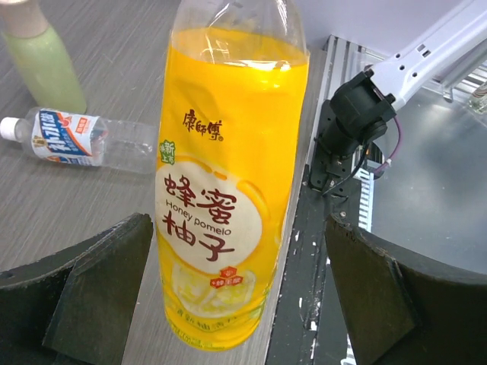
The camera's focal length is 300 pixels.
> Would the small white cap located at (7, 125) need a longer hook than the yellow-orange juice bottle located at (237, 65) to pull it in to the camera?
A) yes
B) no
A) yes
> Where would you grab the small white cap located at (7, 125), its left or right side, to pull it in toward the middle of the image?
A) right
B) left
A) right
> To stretch a string straight from the camera to one object, which needs the shorter string, the yellow-orange juice bottle located at (237, 65) or the small white cap located at (7, 125)?
A) the small white cap
B) the yellow-orange juice bottle
B) the yellow-orange juice bottle
> To keep the yellow-orange juice bottle located at (237, 65) from colliding with the small white cap located at (7, 125), which sideways direction in the image should it not be moved, right or left?
A) left
B) right
A) left
